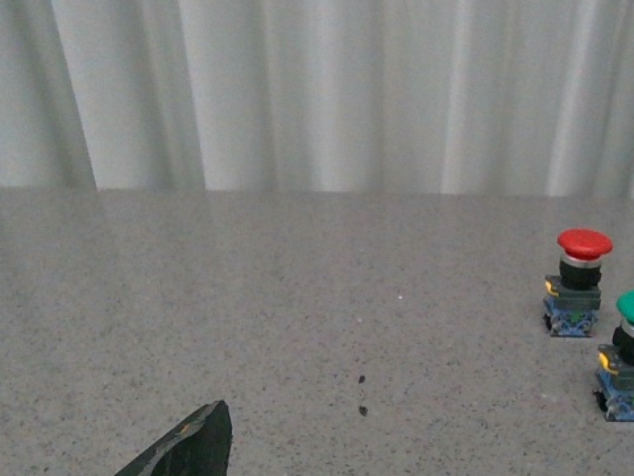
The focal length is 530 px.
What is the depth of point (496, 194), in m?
0.708
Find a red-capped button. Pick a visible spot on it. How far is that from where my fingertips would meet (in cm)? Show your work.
Where the fingertips would meet: at (436, 414), depth ≈ 10.2 cm
Red-capped button: at (583, 243), depth ≈ 36.8 cm
Forward = object depth − fingertip depth = 36.8 − 10.2 = 26.6 cm
Right of the fingertips ≈ 12.6 cm
Down from the fingertips ≈ -6.3 cm
Distance = √(forward² + right² + down²) = √(26.6² + 12.6² + (-6.3)²) = 30.1 cm
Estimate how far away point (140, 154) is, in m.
0.691
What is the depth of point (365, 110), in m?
0.656
